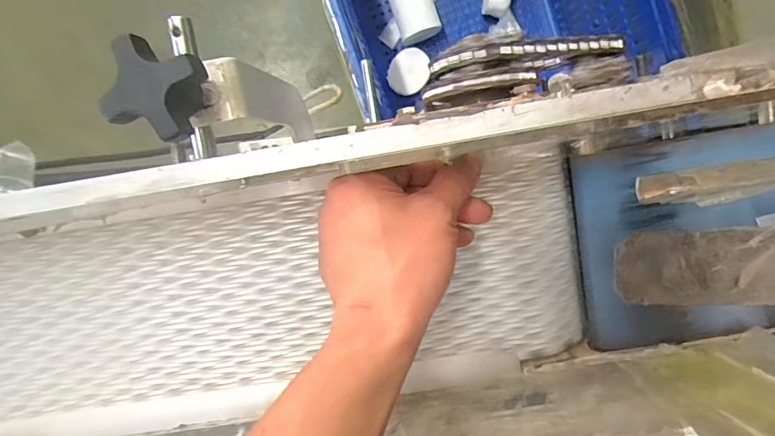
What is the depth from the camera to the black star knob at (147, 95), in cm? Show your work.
Edges: (111, 44), (208, 77)
Real size across the line of sight ~ 4.7 cm
Size in the image = sqrt((208 - 111)**2 + (77 - 44)**2) = 102 px
Focal length ~ 460 px
Depth = focal length * real size / size in the image = 460 * 4.7 / 102 = 21.2 cm
